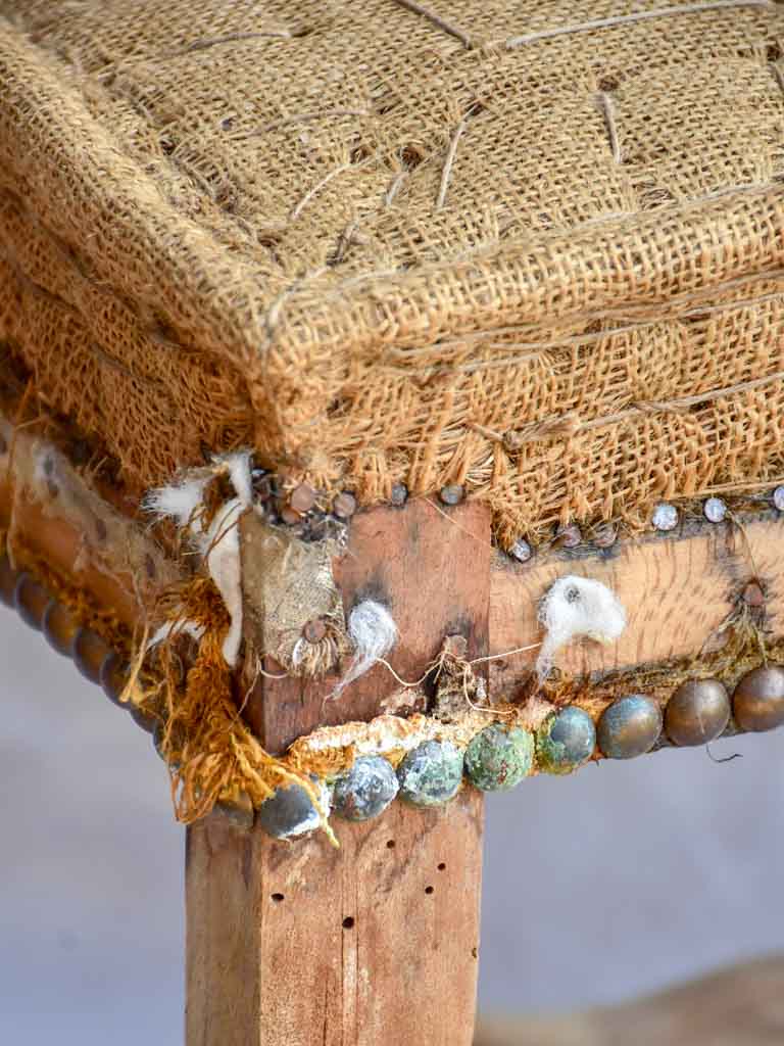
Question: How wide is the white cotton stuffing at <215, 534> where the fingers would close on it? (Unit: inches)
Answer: 0.6 in.

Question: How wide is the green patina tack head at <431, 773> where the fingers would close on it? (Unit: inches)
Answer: 0.5 in.

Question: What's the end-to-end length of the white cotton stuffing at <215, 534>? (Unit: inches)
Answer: 1.3 in.

